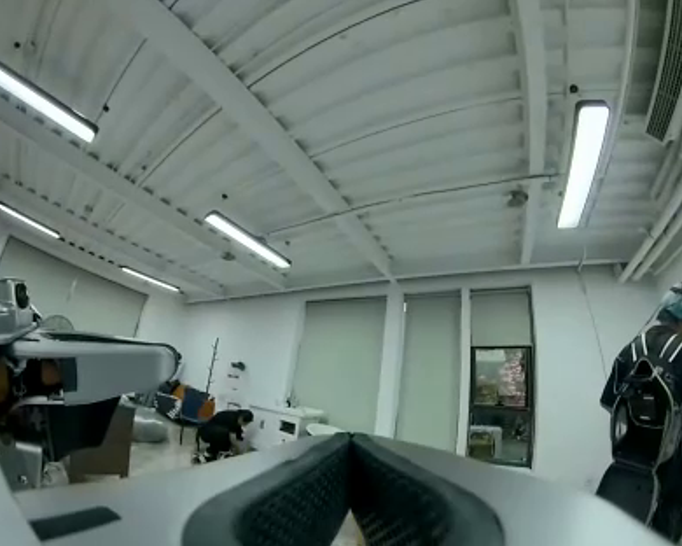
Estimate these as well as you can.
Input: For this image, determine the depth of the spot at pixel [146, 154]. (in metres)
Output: I'd estimate 2.14 m.
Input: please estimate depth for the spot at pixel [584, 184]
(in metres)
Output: About 1.34 m.
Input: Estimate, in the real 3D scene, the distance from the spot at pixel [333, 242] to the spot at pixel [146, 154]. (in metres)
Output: Estimated: 2.21 m.
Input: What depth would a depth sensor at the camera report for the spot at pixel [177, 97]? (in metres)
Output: Looks like 1.61 m.
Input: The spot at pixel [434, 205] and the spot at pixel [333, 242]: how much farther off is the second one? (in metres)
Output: Around 0.86 m deeper.
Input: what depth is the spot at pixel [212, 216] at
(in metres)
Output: I'd say 2.41 m.
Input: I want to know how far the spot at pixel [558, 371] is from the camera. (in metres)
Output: Estimated at 2.14 m.
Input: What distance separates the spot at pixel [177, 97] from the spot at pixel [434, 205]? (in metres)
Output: About 2.30 m apart.
